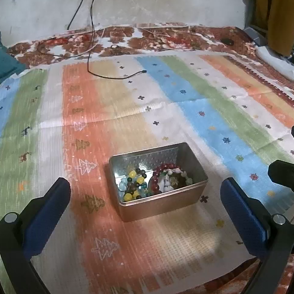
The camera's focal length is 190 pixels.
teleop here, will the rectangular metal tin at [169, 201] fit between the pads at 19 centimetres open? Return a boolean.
true
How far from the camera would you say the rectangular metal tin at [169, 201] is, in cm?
26.3 centimetres from the camera.
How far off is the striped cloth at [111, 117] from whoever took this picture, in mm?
Depth: 472 millimetres.
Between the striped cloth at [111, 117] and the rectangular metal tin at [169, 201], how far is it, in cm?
My estimate is 27.9 centimetres.
